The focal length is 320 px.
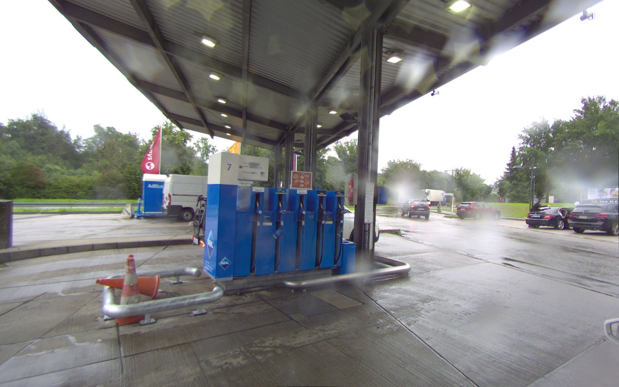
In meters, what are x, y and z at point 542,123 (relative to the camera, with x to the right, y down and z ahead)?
(35.63, -10.70, 49.07)

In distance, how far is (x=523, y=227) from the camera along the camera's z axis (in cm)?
1752

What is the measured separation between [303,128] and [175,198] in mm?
8805

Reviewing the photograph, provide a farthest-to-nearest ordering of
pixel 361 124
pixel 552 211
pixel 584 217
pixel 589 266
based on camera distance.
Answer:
1. pixel 552 211
2. pixel 584 217
3. pixel 589 266
4. pixel 361 124

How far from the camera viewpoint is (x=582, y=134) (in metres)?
41.8

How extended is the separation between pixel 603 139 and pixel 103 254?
53.6 m

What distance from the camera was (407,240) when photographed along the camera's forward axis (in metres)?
10.5

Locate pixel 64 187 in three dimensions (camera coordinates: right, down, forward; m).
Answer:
(-28.44, -0.89, 36.46)

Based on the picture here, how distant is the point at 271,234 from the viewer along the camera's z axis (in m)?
5.00

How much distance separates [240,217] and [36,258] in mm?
5301

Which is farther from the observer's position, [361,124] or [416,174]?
[416,174]

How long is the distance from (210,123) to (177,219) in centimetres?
712

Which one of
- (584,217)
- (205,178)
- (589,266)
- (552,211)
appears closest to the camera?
(205,178)

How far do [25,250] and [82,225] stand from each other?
22.2 ft

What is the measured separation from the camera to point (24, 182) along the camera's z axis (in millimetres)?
34150

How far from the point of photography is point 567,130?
42378 mm

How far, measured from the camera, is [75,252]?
730 centimetres

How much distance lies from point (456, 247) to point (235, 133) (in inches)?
656

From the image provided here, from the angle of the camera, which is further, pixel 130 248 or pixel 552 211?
pixel 552 211

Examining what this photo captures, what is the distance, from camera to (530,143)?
51414mm

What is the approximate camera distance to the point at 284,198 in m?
5.54

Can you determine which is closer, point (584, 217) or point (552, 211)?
point (584, 217)

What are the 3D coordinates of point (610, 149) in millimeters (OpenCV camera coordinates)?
(45157, -6797, 47969)
